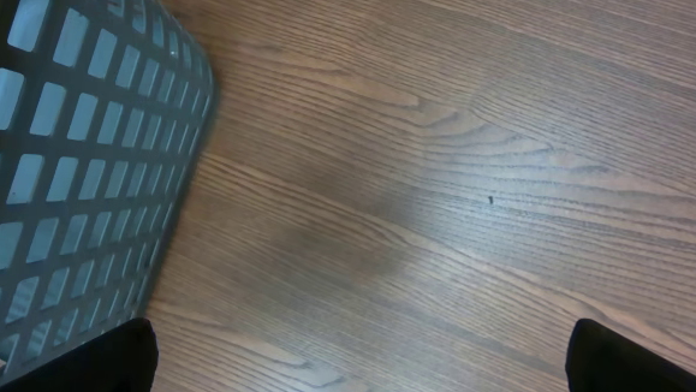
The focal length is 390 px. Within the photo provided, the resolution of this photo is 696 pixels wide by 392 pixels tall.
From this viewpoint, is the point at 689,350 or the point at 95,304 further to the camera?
the point at 689,350

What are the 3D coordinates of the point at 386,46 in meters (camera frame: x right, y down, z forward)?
(0.038, -0.146, 0.384)

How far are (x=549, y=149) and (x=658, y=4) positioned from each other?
0.162 meters

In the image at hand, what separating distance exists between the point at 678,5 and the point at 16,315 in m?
0.564

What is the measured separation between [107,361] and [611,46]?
0.439 m

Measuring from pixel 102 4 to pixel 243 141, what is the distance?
20.2 centimetres

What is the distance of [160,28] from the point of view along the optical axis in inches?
10.61

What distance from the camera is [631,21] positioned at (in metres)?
0.354

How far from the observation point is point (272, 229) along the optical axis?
0.399 m

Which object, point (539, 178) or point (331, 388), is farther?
point (331, 388)

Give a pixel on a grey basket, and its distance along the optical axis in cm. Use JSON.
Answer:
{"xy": [76, 166], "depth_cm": 23.2}

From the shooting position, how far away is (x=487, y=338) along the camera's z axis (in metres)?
0.371

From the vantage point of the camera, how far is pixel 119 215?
298mm

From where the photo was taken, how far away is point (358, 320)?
0.387 meters

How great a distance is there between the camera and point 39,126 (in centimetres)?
19.6

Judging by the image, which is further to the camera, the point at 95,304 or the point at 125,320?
the point at 125,320

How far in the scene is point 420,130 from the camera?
0.379 meters

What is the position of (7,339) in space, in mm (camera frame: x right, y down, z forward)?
(-198, 84, 228)
